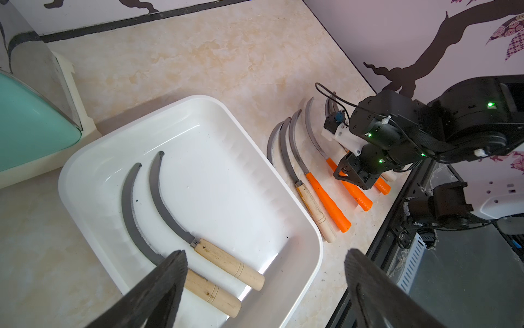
**sideways move needed to align with the white tray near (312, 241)? Spell it out.**
Three inches right.

**Give me the depth of the white tray. Spell it out.**
Thirteen inches.

